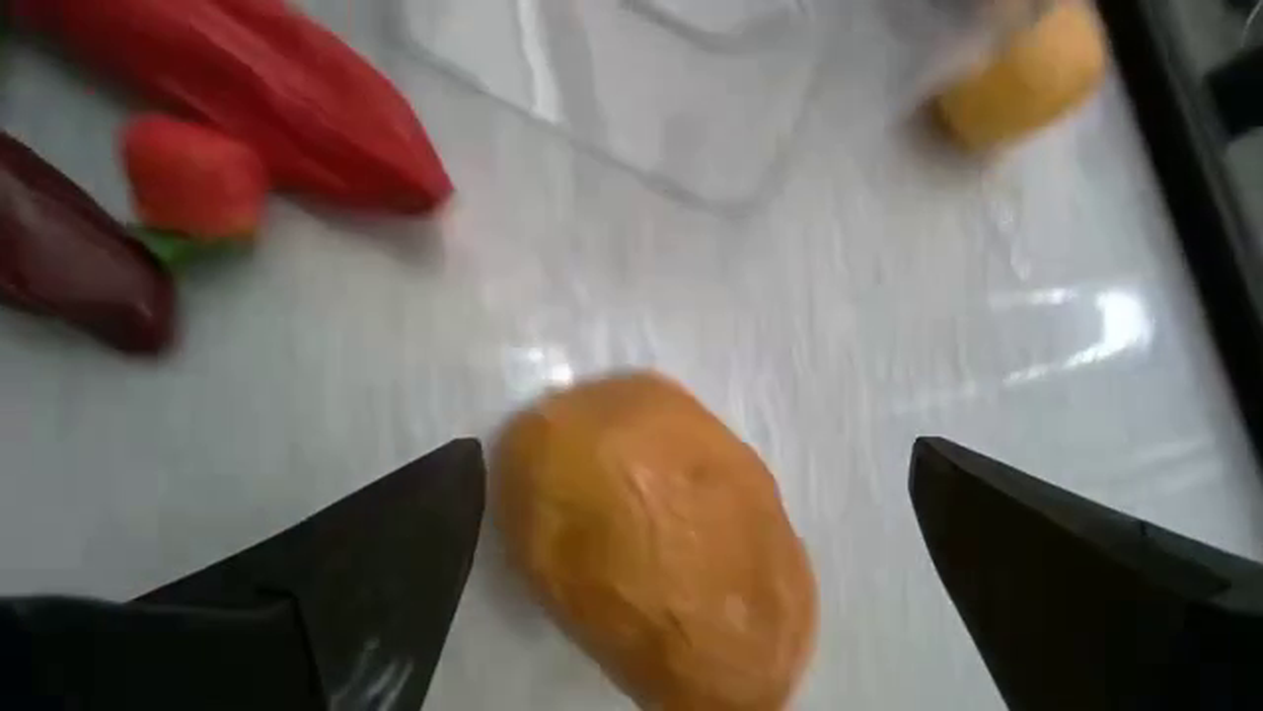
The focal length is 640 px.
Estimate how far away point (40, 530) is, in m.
0.148
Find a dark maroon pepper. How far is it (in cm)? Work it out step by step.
Position in the image: (81, 275)
Opposite edges: (28, 309), (106, 212)
Size in the image = √((106 - 28)² + (309 - 212)²) = 124 px
True size ≈ 2.7 cm
Distance = focal length · true size / size in the image = 640 · 2.7 / 124 = 13.9 cm
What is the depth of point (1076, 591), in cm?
7.1
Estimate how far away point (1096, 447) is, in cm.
25.2
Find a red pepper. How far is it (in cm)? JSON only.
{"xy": [233, 60], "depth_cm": 15.8}
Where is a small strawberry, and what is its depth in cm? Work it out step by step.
Position in the image: (194, 170)
Opposite edges: (177, 232), (204, 127)
Size in the image = √((204 - 177)² + (232 - 127)²) = 108 px
True size ≈ 2.6 cm
Distance = focal length · true size / size in the image = 640 · 2.6 / 108 = 15.4 cm
